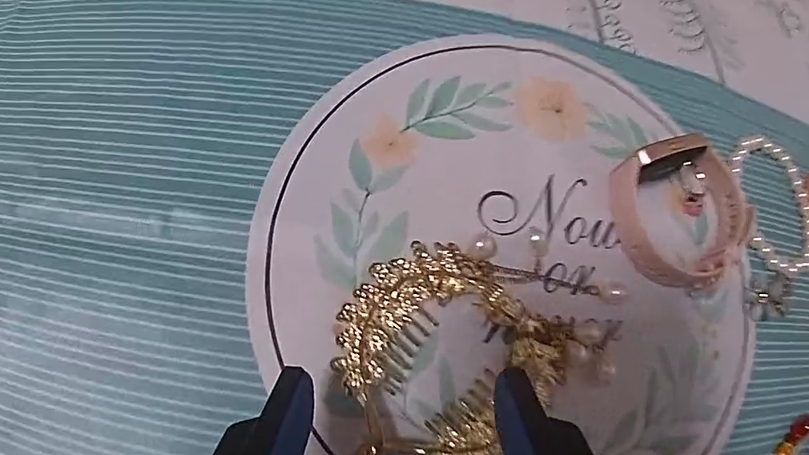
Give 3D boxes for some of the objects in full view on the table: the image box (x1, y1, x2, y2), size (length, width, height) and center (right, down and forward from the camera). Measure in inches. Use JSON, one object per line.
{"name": "pink smart band", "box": [610, 134, 754, 290], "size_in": [2.7, 2.2, 0.9], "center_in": [4.4, -0.2, 6.8]}

